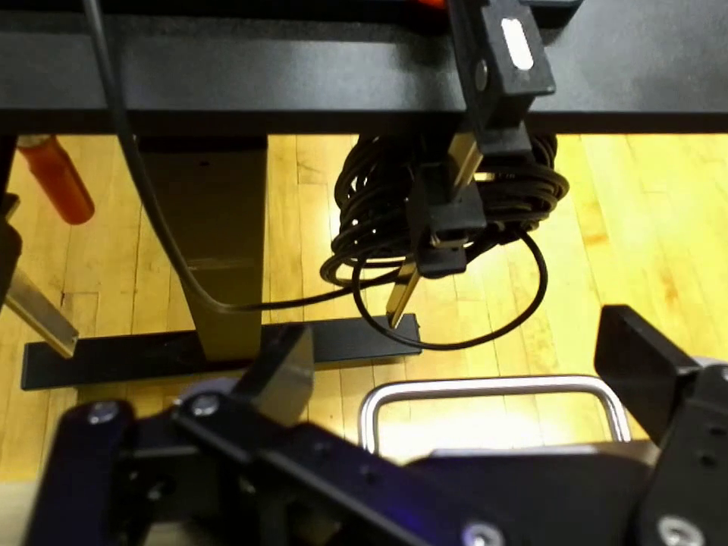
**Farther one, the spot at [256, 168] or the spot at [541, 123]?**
the spot at [256, 168]

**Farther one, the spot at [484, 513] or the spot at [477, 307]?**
the spot at [477, 307]

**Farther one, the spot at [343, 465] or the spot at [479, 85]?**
the spot at [479, 85]

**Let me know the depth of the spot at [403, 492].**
0.077 m

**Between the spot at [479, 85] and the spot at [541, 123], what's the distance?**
0.058 m

